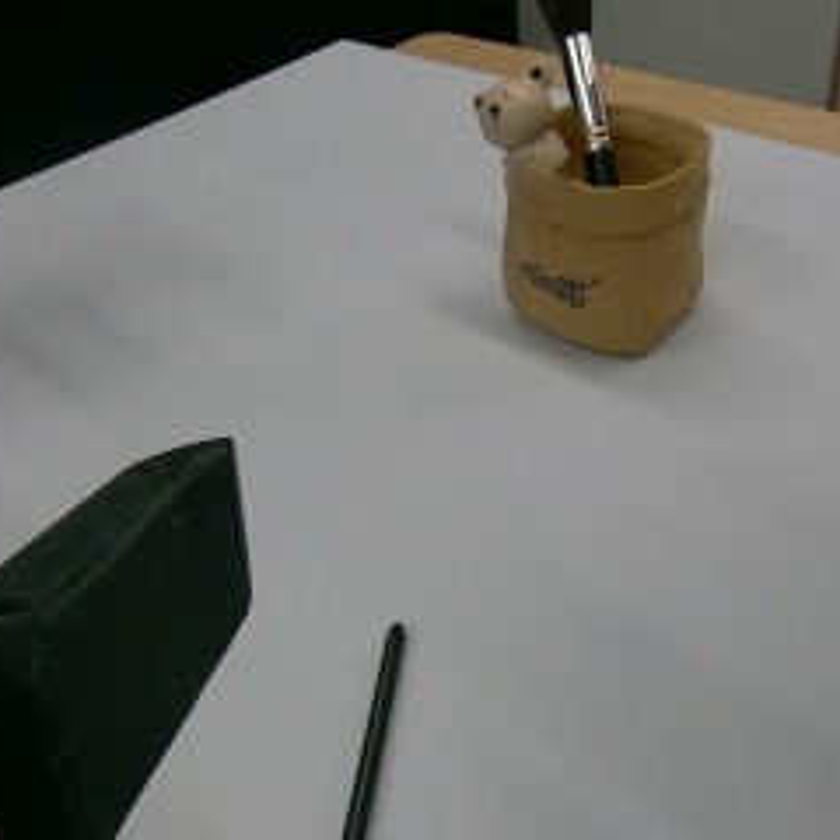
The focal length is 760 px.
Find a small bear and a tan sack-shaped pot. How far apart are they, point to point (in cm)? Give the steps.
Small bear: pixel (512, 106), depth ≈ 26.6 cm
Tan sack-shaped pot: pixel (600, 253), depth ≈ 27.8 cm
Gap in the image plane ≈ 5.8 cm
Depth gap = 27.8 - 26.6 = 1.2 cm
Distance = √(gap in the image plane² + depth gap²) = √(5.8² + 1.2²) = 5.9 cm
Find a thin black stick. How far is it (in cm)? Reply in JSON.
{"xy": [365, 789], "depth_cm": 19.7}
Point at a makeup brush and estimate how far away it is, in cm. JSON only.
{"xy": [575, 43], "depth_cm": 29.7}
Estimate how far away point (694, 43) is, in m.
1.494
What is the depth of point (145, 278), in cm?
39.5
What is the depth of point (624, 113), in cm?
30.7
